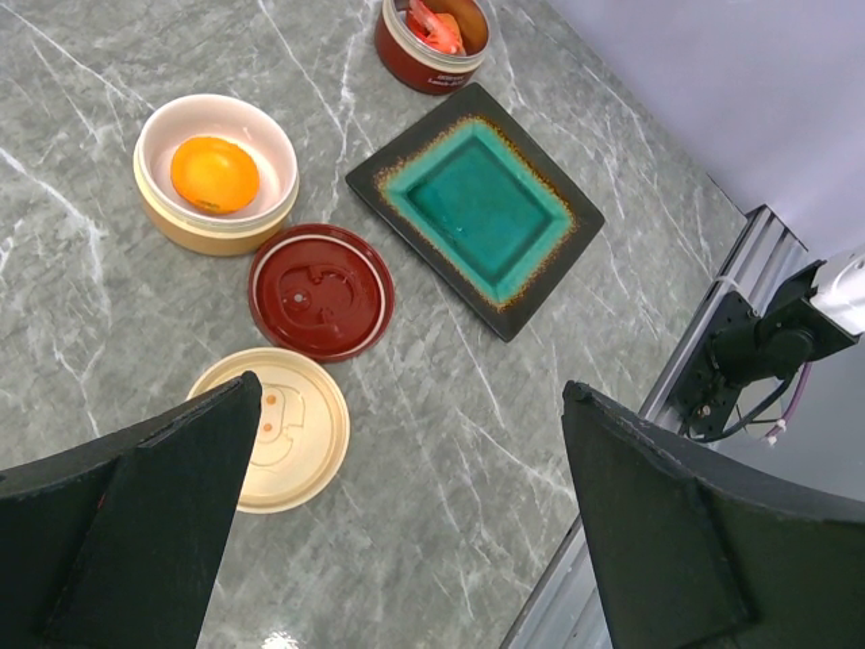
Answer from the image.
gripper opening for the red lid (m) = 0.12
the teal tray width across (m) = 0.21
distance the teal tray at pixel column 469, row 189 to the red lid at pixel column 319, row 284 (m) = 0.19
